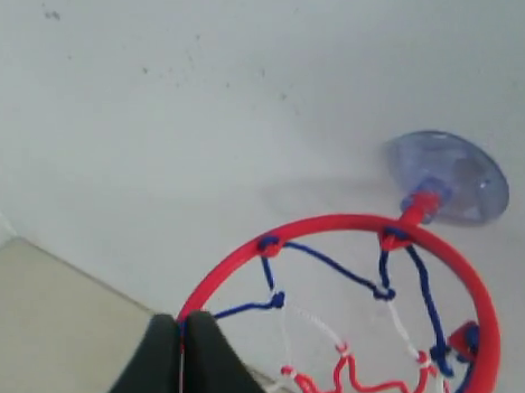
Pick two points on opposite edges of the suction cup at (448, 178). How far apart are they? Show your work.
True size ≈ 3.8 cm
Endpoints: (392, 178), (505, 178)
Size in pixels = 505 − 392 = 113 px
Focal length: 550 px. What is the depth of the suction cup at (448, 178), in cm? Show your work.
Depth = focal length × true size / size in pixels = 550 × 3.8 / 113 = 18.5 cm
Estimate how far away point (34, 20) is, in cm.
32.8
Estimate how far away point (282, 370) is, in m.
0.411
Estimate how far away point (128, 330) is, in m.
0.562
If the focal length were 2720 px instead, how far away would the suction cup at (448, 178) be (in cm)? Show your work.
Depth = focal length × true size / size in pixels = 2720 × 3.8 / 113 = 91.5 cm
